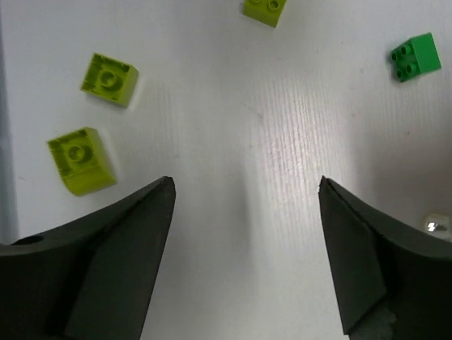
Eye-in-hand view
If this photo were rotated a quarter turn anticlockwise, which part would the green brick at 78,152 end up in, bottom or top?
Bottom.
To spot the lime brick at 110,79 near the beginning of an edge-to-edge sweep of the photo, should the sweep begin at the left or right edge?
Left.
